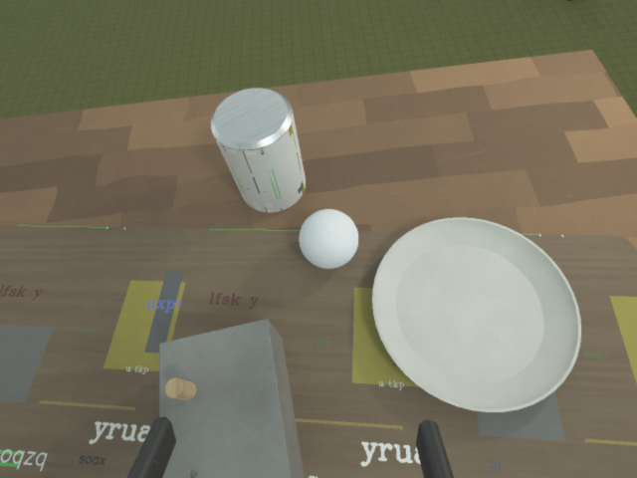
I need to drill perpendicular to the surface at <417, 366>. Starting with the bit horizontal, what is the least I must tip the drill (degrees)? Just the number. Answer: 58
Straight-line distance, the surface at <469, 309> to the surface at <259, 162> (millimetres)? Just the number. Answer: 231
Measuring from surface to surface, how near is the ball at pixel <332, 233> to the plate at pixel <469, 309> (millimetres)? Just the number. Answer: 26
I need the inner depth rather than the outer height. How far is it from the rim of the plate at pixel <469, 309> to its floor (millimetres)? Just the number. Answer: 15
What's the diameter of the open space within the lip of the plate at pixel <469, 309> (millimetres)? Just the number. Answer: 169
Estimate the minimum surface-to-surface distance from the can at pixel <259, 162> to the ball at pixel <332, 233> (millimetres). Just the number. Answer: 41
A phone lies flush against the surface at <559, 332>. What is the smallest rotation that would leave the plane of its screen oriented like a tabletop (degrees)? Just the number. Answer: 33
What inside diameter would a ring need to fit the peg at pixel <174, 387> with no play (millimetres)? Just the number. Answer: 12
